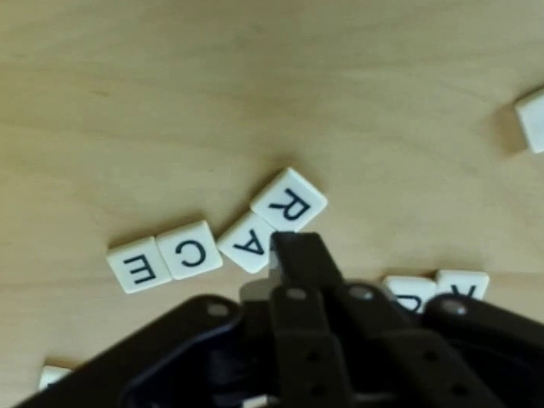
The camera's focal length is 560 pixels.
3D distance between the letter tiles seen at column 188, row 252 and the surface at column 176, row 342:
86 millimetres.
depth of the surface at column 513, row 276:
221 millimetres.
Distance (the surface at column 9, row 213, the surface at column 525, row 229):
178 millimetres.
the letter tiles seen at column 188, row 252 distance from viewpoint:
192 millimetres.
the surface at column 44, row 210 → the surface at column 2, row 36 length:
58 millimetres.
